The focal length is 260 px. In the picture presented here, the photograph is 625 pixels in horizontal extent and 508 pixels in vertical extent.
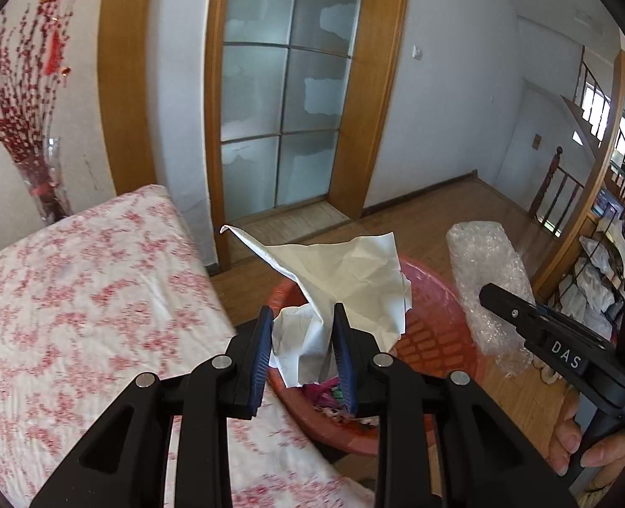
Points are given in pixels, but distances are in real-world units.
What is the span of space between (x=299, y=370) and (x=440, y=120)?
7.391ft

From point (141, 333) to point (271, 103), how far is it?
4.251 feet

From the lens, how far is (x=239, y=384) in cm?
6.8

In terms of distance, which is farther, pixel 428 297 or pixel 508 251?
pixel 428 297

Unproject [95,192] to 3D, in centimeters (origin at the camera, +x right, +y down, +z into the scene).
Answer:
(-74.7, -20.9, 63.3)

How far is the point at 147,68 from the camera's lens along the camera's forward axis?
51.3 centimetres

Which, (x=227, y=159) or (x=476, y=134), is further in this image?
(x=476, y=134)

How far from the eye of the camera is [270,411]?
0.623 ft

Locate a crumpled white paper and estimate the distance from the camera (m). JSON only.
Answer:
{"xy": [346, 277], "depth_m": 0.136}

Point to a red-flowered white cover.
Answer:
[75,302]

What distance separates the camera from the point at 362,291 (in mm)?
132

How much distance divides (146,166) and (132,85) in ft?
0.97

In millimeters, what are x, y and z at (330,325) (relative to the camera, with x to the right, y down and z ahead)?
(7, 30, 106)

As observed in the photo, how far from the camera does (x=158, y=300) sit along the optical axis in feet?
0.82

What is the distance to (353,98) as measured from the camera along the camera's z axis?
1364 mm

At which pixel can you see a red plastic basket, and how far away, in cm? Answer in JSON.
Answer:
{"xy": [438, 336], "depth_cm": 35.2}

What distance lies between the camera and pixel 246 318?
111.0cm

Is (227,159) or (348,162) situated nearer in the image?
(227,159)

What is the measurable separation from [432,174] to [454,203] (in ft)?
1.35

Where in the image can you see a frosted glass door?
(279, 102)

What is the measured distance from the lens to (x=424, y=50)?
114.1 centimetres
